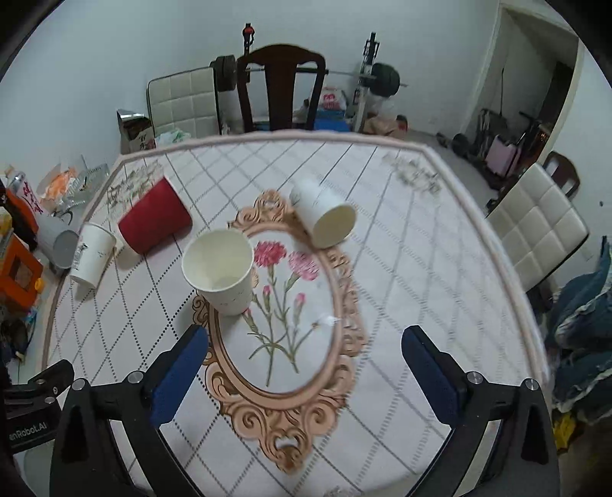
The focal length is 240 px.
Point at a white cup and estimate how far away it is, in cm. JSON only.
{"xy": [324, 213], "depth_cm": 29.4}
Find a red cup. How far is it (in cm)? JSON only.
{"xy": [160, 213], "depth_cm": 28.8}
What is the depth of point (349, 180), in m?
0.448
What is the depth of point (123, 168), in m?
0.457
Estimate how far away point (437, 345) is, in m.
0.270
